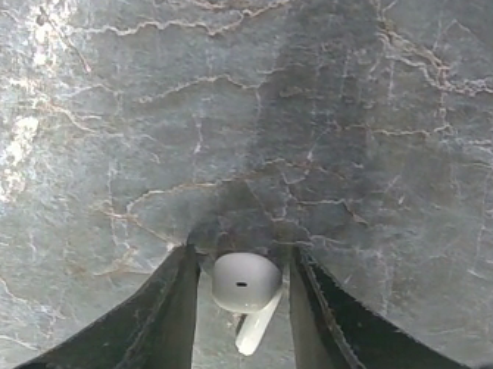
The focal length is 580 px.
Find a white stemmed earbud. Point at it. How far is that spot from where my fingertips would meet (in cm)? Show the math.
Where the fingertips would meet: pixel (243, 262), depth ≈ 14.9 cm
White stemmed earbud: pixel (247, 280), depth ≈ 14.7 cm
Ahead = object depth − fingertip depth = 14.7 − 14.9 = -0.2 cm
Right of the fingertips ≈ 0.1 cm
Down from the fingertips ≈ 0.4 cm
Straight-line distance = √(ahead² + right² + down²) = √((-0.2)² + 0.1² + 0.4²) = 0.5 cm
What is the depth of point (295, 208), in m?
0.147
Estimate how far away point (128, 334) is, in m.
0.090
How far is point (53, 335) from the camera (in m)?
0.162
